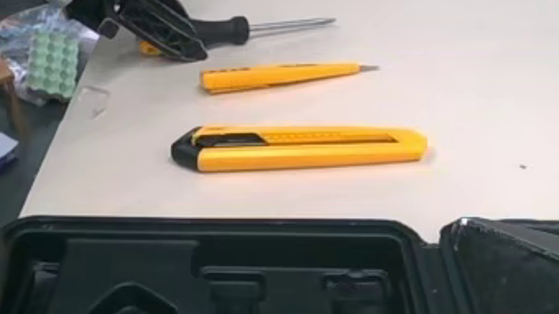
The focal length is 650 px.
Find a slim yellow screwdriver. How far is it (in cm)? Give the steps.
Location: (221, 81)
Endpoints: (201, 83), (358, 64)
Size in pixels = sqrt((358 - 201)^2 + (83 - 64)^2) = 158 px
True size ≈ 10.4 cm
Depth = focal length * true size / size in pixels = 650 * 10.4 / 158 = 42.8 cm
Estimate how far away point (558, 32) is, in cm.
45.6
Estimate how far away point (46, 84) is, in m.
1.599
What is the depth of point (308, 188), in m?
0.332
